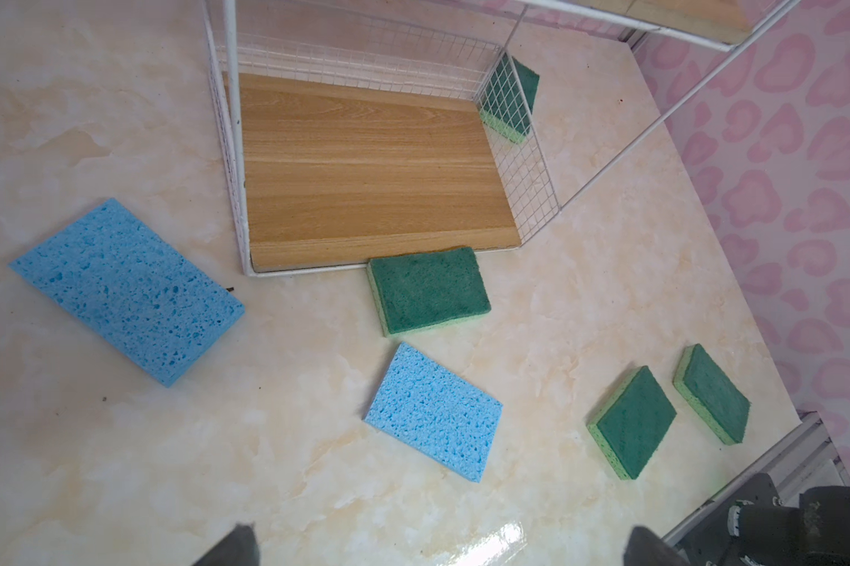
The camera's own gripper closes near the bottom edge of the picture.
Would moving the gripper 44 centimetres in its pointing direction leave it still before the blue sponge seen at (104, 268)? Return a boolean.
False

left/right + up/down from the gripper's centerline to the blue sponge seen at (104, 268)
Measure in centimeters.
23.9 centimetres left, then 0.6 centimetres up

